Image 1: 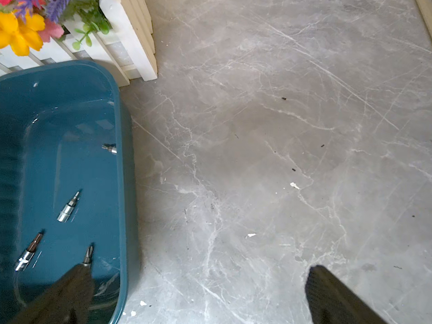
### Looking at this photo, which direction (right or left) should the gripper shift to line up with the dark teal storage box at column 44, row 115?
left

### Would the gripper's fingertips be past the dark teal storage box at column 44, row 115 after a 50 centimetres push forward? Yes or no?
yes

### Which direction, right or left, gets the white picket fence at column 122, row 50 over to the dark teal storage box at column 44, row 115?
left

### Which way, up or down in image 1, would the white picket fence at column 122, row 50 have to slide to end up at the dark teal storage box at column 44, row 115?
down

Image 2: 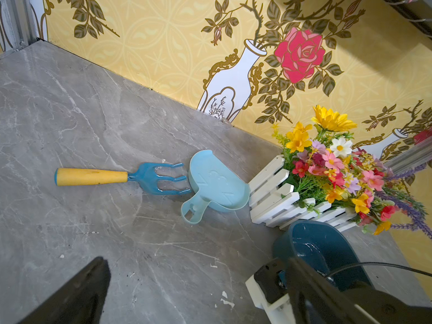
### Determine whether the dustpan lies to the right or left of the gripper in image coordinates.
right

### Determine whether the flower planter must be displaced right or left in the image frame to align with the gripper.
left

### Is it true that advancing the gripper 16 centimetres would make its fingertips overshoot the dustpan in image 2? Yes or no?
no

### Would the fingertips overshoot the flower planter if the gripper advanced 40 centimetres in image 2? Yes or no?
yes

